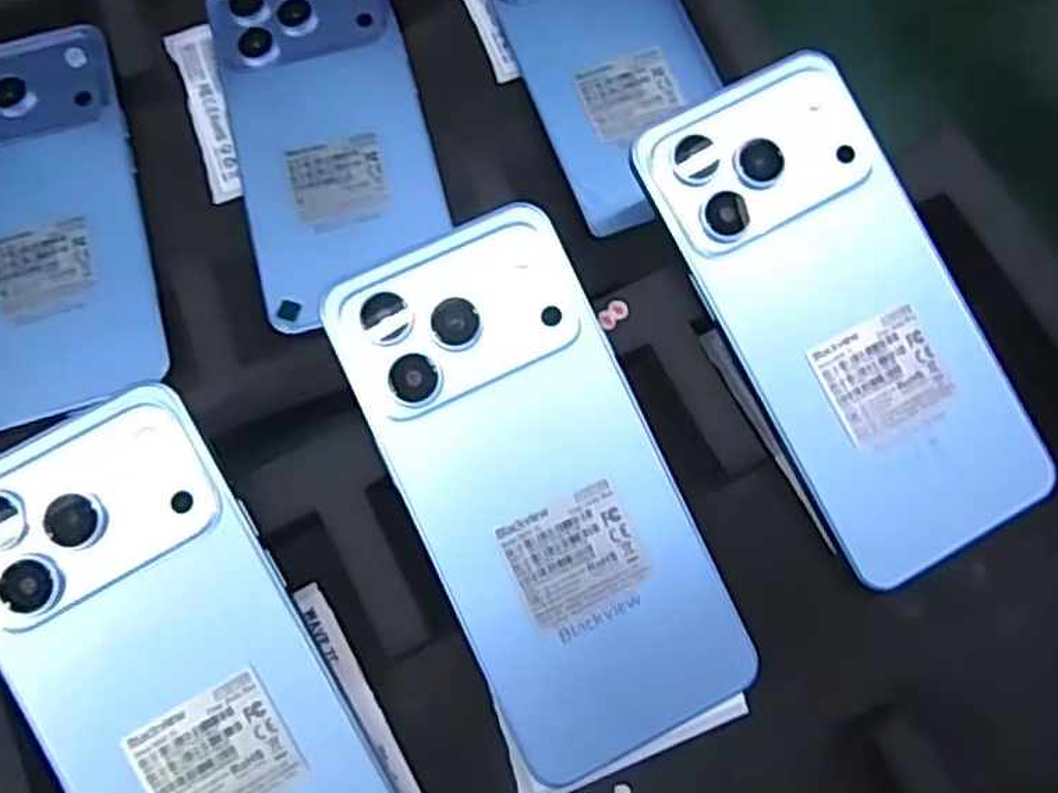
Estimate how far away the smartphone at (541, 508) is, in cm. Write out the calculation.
Edge pixels: (423, 246), (652, 755)
True span across the view ≈ 16.9 cm
Span in pixels = √((652 - 423)² + (755 - 246)²) = 558 px
Focal length ≈ 850 px
Distance = focal length · true span / span in pixels = 850 · 16.9 / 558 = 25.7 cm
